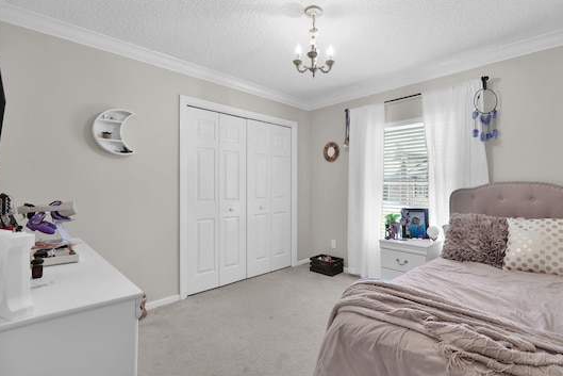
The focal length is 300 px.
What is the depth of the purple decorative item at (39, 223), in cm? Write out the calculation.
Edge pixels: (26, 225), (56, 225)
True size ≈ 14.9 cm
Size in pixels = 56 − 26 = 30 px
Depth = focal length × true size / size in pixels = 300 × 14.9 / 30 = 149.0 cm
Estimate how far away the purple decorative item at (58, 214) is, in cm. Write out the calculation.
Edge pixels: (50, 214), (73, 215)
True size ≈ 13.2 cm
Size in pixels = √((73 − 50)² + (215 − 214)²) = 23 px
Depth = focal length × true size / size in pixels = 300 × 13.2 / 23 = 172.2 cm
